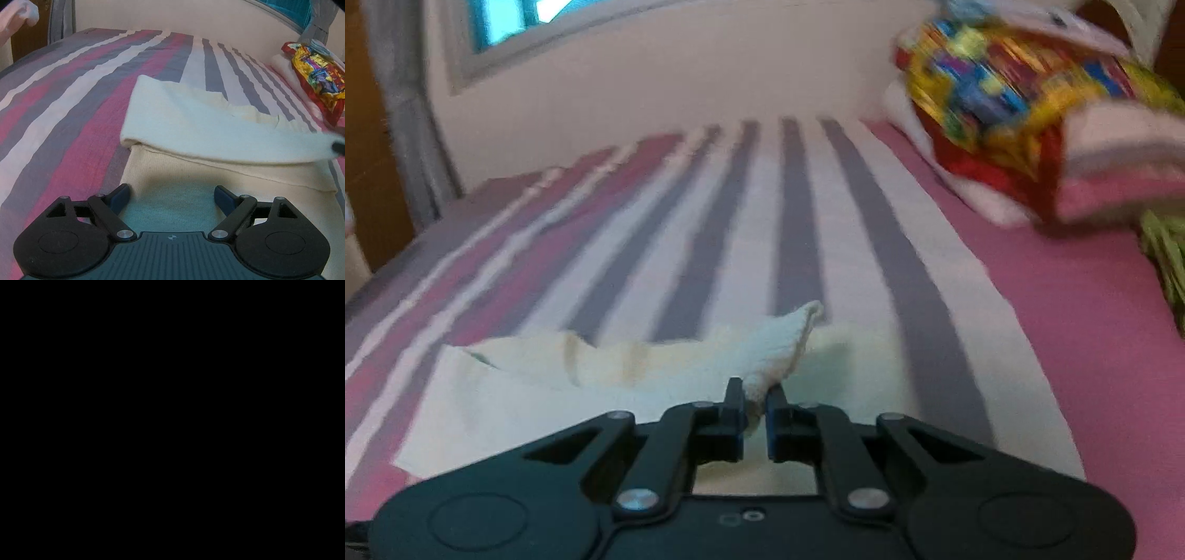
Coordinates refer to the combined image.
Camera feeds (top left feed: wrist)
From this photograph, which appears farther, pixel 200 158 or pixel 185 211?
pixel 200 158

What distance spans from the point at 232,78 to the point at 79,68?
0.408 meters

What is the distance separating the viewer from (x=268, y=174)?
17.5 centimetres

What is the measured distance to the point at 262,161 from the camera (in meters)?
0.177

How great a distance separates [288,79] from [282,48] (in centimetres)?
28.7

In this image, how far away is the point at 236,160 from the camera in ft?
0.562

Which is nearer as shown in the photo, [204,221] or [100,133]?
[204,221]

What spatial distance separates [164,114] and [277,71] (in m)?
0.928

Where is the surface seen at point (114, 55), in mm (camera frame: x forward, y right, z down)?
(388, -171, -274)

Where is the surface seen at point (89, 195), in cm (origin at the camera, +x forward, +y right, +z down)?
(12.5, -7.5, 4.1)

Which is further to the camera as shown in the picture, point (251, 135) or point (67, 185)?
point (251, 135)

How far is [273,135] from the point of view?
0.229 meters

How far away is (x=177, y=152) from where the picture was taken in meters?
0.156

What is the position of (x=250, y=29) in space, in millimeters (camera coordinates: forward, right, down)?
(749, 509, -789)

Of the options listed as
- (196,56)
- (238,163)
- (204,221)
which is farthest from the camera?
(196,56)

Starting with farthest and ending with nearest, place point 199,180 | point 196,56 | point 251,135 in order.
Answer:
point 196,56, point 251,135, point 199,180

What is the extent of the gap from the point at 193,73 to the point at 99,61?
24.6 centimetres

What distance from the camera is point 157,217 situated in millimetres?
124

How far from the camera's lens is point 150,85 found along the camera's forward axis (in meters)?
0.223

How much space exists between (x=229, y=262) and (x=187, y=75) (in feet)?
1.191

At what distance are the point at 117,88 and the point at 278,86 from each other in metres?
0.610

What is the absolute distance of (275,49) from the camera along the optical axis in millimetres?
785

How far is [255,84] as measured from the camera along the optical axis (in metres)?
0.429
